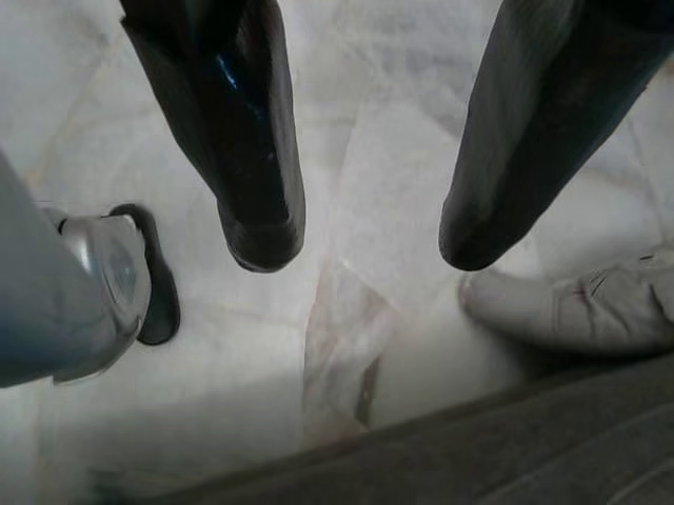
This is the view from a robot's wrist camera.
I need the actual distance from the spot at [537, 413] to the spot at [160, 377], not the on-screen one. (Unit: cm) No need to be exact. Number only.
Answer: 46
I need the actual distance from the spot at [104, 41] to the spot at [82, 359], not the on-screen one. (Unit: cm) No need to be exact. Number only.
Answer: 54
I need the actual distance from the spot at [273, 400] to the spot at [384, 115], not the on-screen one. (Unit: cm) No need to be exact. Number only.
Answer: 47
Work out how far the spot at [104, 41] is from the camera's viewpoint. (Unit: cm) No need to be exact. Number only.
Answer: 59
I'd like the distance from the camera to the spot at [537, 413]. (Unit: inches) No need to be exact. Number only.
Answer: 14
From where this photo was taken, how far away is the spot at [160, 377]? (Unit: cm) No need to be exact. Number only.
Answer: 55
